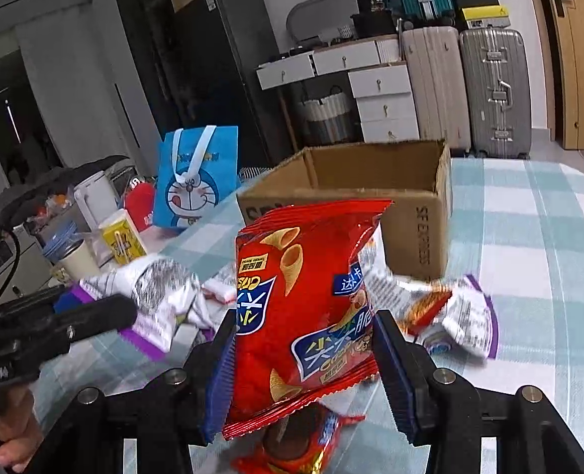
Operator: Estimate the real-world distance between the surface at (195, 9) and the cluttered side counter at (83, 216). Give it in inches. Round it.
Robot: Straight line: 78 inches.
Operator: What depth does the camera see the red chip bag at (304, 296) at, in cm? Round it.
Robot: Depth: 10 centimeters.
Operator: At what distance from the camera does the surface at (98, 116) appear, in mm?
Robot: I'd estimate 2995 millimeters.
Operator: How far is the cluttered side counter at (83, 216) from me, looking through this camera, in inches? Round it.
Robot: About 38 inches.
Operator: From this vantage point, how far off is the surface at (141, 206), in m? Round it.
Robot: Its depth is about 0.94 meters.
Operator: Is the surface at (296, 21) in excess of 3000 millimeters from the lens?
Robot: no
